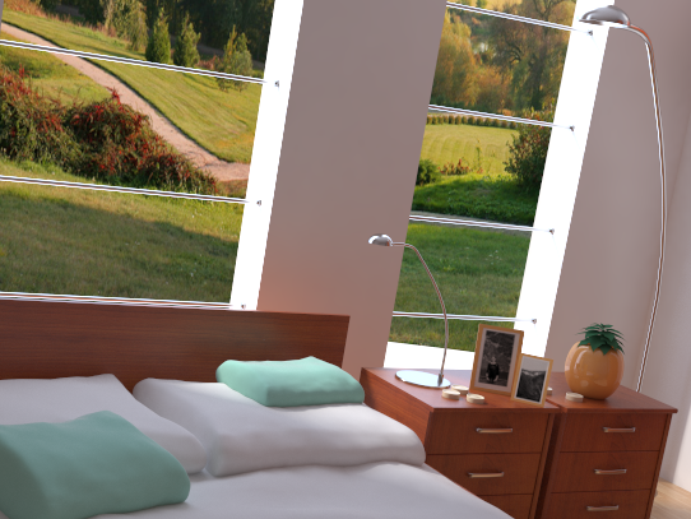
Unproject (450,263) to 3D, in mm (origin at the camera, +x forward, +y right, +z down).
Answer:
(5995, 547, 21)

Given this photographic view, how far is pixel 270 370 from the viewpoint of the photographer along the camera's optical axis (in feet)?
9.82

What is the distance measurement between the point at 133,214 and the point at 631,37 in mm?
2517

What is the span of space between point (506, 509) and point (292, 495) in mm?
949

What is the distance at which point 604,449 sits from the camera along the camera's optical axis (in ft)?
11.3

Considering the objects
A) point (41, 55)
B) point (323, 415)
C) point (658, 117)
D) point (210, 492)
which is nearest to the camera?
point (210, 492)

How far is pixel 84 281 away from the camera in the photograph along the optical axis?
17.8 feet

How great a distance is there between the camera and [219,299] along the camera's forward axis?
570 centimetres

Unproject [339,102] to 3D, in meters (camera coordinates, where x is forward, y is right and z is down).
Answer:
(3.53, -0.02, -0.49)

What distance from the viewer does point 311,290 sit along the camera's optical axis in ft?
11.9

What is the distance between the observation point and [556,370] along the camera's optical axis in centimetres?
422

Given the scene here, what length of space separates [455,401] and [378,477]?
1.57 feet

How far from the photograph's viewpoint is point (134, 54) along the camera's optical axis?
5297 millimetres

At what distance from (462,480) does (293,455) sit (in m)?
0.66

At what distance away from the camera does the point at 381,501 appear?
2646 millimetres

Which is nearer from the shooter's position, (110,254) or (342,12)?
(342,12)

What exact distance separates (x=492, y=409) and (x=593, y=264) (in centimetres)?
123

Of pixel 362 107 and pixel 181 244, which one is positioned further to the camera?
pixel 181 244

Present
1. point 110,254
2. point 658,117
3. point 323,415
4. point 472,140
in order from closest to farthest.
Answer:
point 323,415 < point 658,117 < point 110,254 < point 472,140

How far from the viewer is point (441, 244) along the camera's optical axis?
5.97 m

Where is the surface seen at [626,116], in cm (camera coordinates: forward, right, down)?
(413, 99, -51)

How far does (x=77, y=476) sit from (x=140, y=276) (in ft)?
11.2
